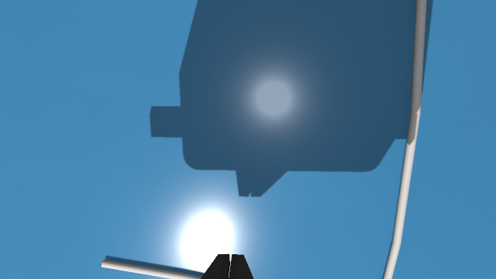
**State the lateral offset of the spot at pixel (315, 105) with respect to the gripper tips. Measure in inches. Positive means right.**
1.3

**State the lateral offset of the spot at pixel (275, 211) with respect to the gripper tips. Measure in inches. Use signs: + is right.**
0.7

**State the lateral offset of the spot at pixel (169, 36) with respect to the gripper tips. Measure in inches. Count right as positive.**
-1.1

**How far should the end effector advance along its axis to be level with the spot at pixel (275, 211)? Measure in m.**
0.026

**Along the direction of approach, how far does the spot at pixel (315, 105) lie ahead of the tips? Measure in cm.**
2.8

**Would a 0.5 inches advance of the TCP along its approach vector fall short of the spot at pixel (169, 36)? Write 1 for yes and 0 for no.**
1

